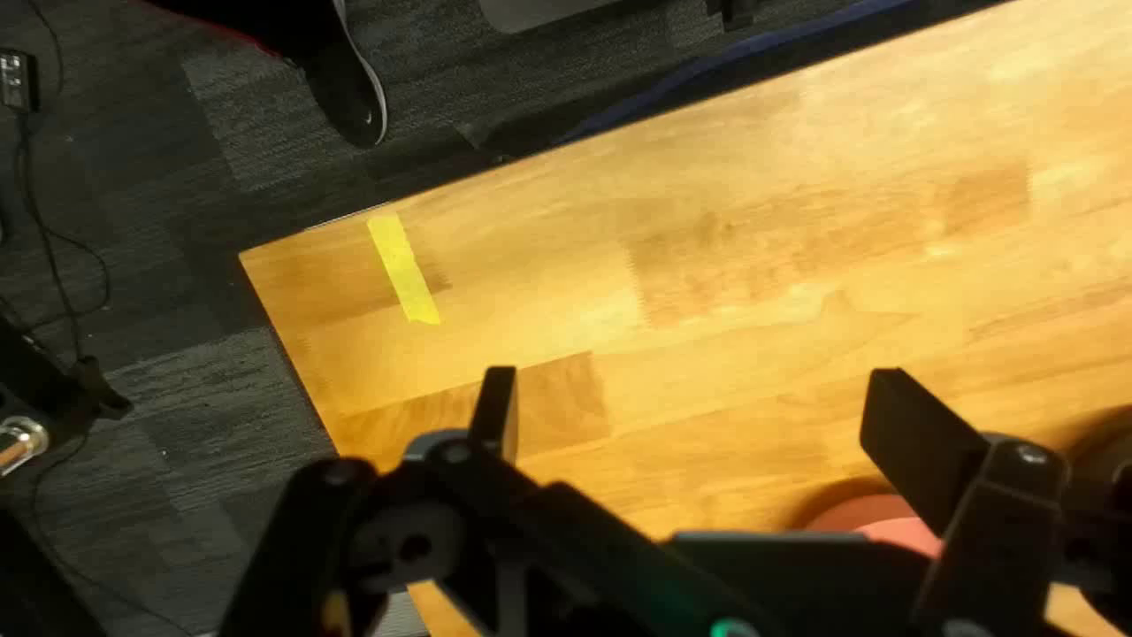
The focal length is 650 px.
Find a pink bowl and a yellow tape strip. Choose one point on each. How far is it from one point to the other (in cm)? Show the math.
Pink bowl: pixel (902, 530), depth ≈ 50.3 cm
Yellow tape strip: pixel (403, 269), depth ≈ 48.5 cm
Gap across the image ≈ 43.1 cm
Depth gap = 50.3 - 48.5 = 1.8 cm
Straight-line distance = √(gap across the image² + depth gap²) = √(43.1² + 1.8²) = 43.1 cm
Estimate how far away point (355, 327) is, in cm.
50.3
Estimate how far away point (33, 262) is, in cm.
140.0
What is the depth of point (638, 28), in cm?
118.4
